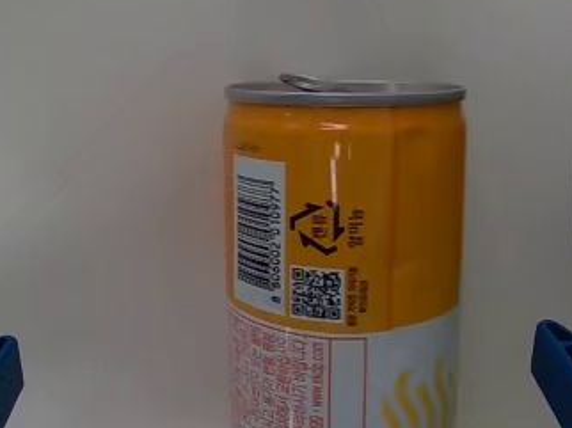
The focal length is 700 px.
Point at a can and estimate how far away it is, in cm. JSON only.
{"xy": [343, 238], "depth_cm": 13.0}
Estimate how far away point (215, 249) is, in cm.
17.8
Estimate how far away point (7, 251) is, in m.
0.164
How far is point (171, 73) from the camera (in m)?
0.169
